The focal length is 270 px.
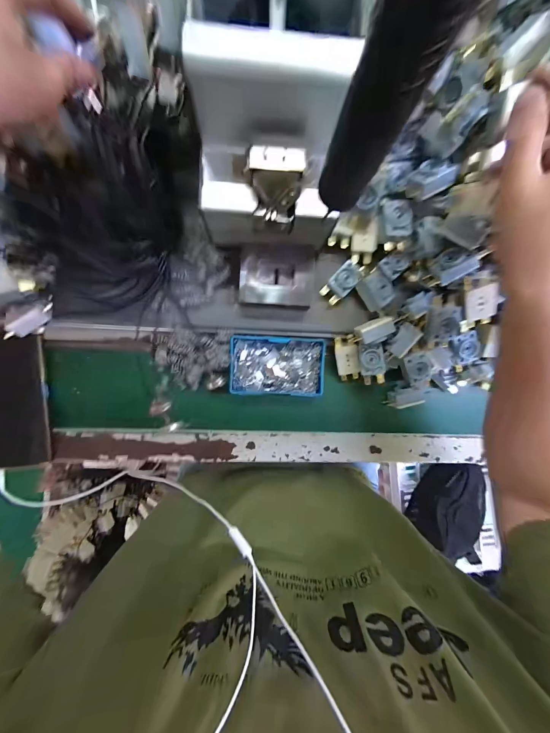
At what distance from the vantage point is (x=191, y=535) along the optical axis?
28.2 cm

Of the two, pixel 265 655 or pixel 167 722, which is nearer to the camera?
pixel 167 722

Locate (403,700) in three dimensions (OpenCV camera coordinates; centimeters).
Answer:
(7.8, 20.2, 16.4)

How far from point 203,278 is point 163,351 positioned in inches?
3.95

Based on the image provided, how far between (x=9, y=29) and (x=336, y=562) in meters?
0.465

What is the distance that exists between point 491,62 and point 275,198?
214mm

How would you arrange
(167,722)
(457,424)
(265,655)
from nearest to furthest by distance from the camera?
(167,722), (265,655), (457,424)

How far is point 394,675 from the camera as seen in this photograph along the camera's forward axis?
17.7cm

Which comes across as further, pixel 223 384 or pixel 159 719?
pixel 223 384

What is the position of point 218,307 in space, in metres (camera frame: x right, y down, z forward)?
(-0.066, -0.069, 0.318)

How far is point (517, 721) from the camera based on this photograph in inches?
5.99

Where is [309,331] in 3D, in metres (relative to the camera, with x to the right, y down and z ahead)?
(0.043, -0.044, 0.344)

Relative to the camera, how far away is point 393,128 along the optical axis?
15.4 cm

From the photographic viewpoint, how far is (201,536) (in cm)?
28.5

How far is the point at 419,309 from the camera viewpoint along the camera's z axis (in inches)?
12.06

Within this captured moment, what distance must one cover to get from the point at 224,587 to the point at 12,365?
1.266ft

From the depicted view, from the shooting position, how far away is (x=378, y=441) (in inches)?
14.36

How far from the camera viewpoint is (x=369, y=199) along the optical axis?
11.08 inches

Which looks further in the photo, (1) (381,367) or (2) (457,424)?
(2) (457,424)

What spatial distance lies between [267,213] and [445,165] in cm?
18.3

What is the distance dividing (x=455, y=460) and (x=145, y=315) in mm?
444

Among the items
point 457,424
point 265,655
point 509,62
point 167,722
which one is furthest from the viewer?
point 457,424

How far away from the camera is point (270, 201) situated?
24.2 cm
